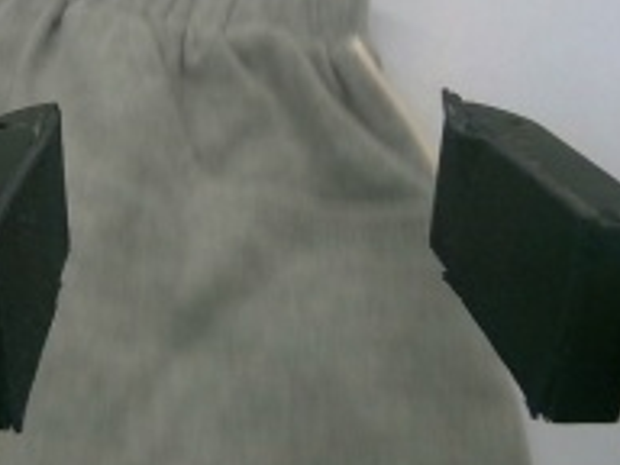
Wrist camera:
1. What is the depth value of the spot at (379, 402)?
About 0.145 m
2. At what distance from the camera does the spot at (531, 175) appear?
About 0.084 m
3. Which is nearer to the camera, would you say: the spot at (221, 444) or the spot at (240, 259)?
The spot at (221, 444)
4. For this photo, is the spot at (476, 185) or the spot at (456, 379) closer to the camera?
The spot at (476, 185)
